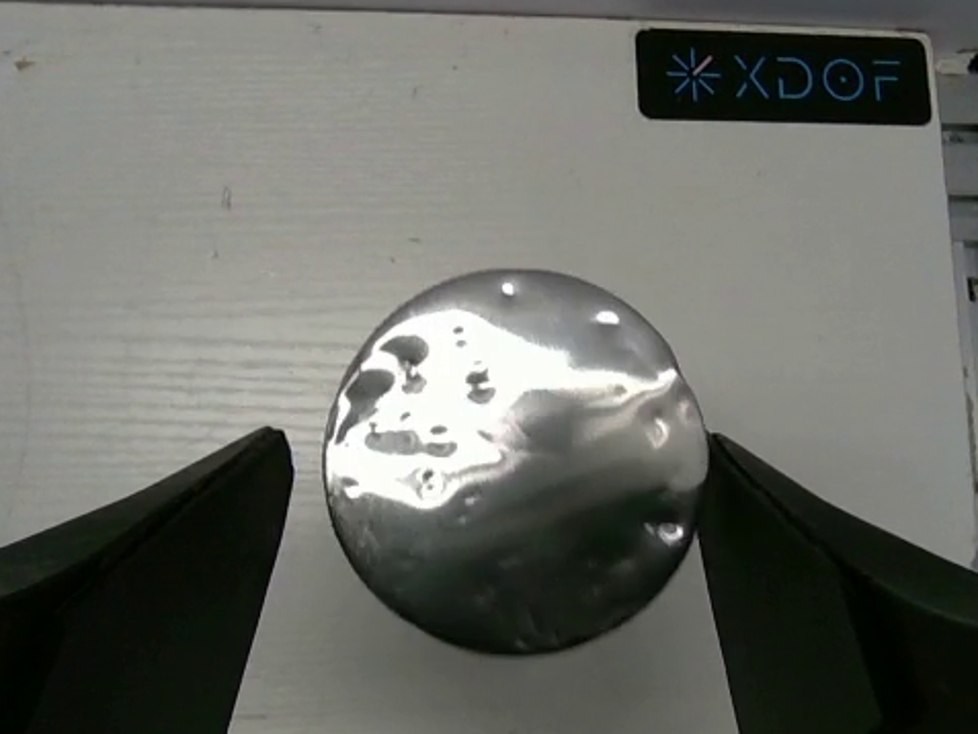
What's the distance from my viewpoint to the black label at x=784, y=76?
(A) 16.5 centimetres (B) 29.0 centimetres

B

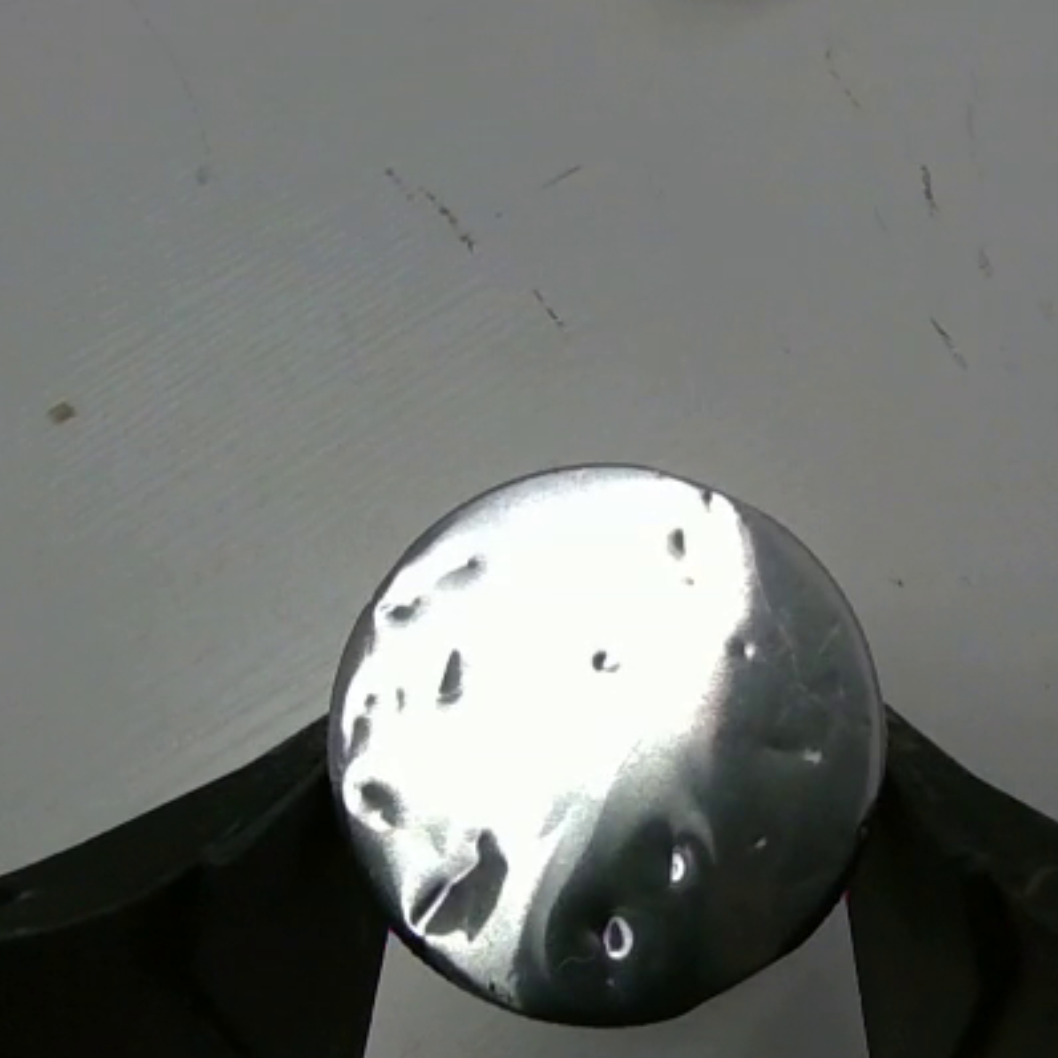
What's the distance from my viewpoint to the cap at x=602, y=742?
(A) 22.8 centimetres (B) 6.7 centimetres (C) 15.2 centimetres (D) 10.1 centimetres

D

